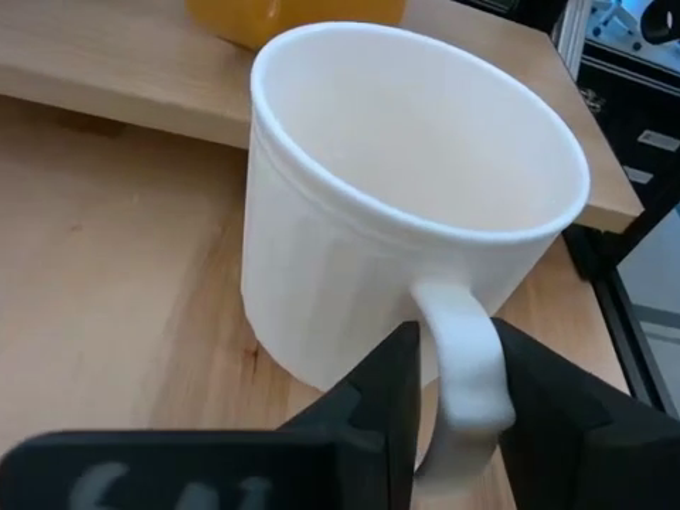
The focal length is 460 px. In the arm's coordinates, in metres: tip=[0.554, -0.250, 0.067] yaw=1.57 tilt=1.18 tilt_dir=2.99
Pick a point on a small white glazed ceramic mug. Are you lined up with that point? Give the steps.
Small white glazed ceramic mug: at (420, 167)
Where the gripper would land, going straight down: (377, 444)
Offset right in the image ≈ -0.006 m (as if seen from straight overhead; perspective puts the point's pixel right of the landing spot)
Offset up in the image ≈ 0.071 m
Image right, in the arm's axes = (cos(yaw), sin(yaw)) = (cos(1.57), sin(1.57)) = (0.001, 1.000)
Image up, in the arm's axes = (-sin(yaw), cos(yaw)) = (-1.000, 0.001)
Move = offset right × image right + offset up × image up = -0.006 × (0.001, 1.000) + 0.071 × (-1.000, 0.001) = (-0.071, -0.006) m
Target = tip + move = (0.554, -0.250) + (-0.071, -0.006) = (0.483, -0.256) m
Length of the move = √((-0.071)² + (-0.006)²) = 0.071 m
Lined up (within 0.02 m)? 0.071 ≥ 0.02, so no
